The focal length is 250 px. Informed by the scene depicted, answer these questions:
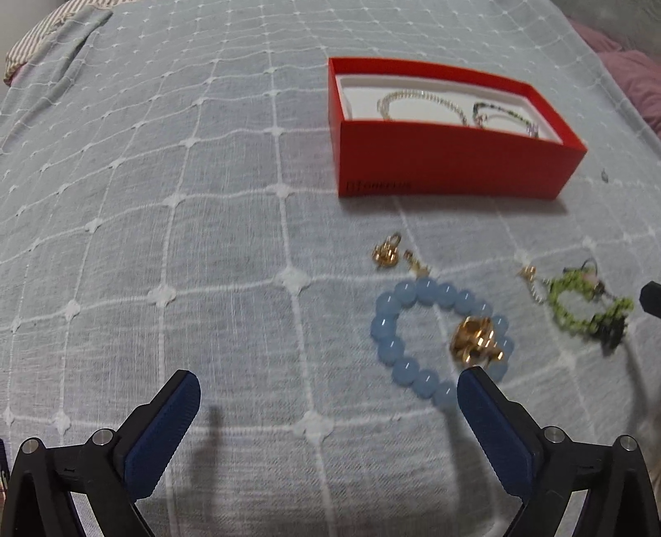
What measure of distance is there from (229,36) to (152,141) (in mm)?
335

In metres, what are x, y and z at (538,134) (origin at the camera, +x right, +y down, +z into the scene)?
(0.160, -0.109, 0.170)

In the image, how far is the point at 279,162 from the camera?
19.4cm

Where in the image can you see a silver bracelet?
(417, 101)

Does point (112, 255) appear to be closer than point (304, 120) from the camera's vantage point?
Yes

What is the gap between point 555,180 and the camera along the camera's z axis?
16.8cm

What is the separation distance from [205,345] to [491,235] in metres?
0.173

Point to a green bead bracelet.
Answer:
[578, 305]

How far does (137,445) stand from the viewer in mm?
59

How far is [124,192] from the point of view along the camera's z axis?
0.592 feet

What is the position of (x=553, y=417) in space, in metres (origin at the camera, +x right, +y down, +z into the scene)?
(0.114, 0.072, 0.109)

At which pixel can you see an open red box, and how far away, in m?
(454, 165), 0.162 m

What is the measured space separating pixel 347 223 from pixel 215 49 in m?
0.403

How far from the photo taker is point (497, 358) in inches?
5.03

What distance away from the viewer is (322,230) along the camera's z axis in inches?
6.45

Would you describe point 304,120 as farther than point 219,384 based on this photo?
Yes

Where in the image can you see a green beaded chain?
(503, 113)

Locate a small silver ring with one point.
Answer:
(604,176)

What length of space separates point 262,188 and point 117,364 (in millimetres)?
134

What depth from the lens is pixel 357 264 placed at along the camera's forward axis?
153mm

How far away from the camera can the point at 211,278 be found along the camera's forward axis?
147 millimetres

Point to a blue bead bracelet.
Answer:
(391,326)

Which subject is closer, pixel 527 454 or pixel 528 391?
pixel 527 454
